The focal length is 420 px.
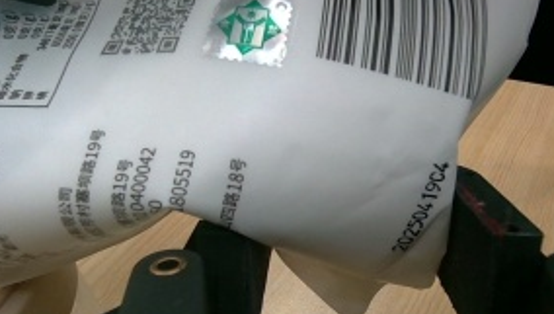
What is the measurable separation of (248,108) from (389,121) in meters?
0.023

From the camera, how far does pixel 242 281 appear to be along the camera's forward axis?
0.236 feet

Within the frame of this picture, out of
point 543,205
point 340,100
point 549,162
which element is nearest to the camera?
point 340,100

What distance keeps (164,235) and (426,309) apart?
0.147 m

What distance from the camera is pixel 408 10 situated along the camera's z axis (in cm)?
7.0

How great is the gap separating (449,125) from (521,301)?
32 mm

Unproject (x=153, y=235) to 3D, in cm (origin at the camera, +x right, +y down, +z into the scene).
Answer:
(-7.1, 4.5, 24.7)

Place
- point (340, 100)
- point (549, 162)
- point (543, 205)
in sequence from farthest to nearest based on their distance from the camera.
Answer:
point (549, 162) → point (543, 205) → point (340, 100)

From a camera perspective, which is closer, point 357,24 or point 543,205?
point 357,24

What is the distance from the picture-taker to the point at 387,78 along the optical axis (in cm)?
6.9

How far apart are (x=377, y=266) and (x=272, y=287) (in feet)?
0.443

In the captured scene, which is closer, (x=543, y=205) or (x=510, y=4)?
(x=510, y=4)

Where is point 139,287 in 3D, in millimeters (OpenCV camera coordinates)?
(-20, 19, 62)

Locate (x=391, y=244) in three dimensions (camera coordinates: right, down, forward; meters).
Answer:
(0.021, 0.016, 0.076)

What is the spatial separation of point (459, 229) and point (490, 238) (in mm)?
11

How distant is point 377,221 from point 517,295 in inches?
1.04

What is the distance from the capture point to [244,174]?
6.5cm

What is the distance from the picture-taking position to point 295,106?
66 millimetres

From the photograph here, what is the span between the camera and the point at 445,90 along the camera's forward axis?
70 mm

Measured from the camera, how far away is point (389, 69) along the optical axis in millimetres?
69

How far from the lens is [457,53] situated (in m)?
0.070

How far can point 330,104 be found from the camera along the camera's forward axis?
0.067 metres
